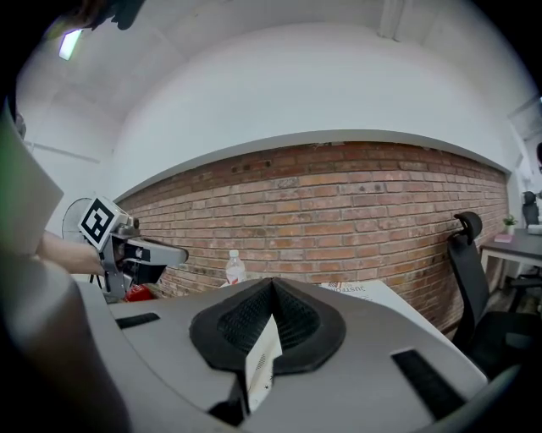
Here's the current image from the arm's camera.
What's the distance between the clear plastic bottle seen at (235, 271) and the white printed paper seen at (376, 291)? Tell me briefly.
Looks like 576 mm.

